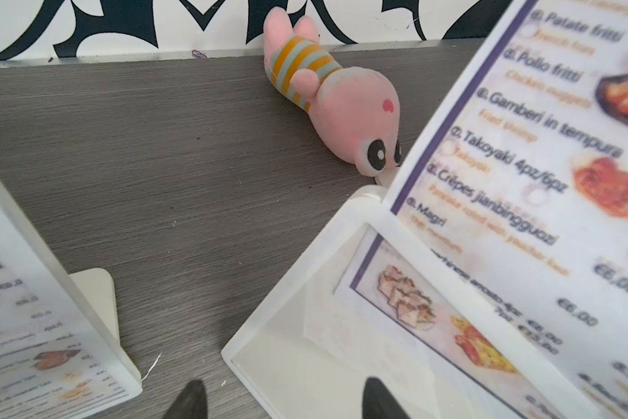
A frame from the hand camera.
Query: If image x increased to the left instead, would the x of the DIM SUM INN menu at pixel [555, 188] minus the x of the pink plush toy at pixel [346, 99] be positive or negative?
A: positive
B: negative
Result: B
Query: If a cursor that belongs on the DIM SUM INN menu at pixel [555, 188] sat on the pink plush toy at pixel [346, 99] instead, which way would it be off, left or right?
A: right
B: left
Result: B
Query: A robot reported the DIM SUM INN menu at pixel [555, 188] as the less distant object compared with the pink plush toy at pixel [346, 99]. Was that report accurate?
A: yes
B: no
Result: A
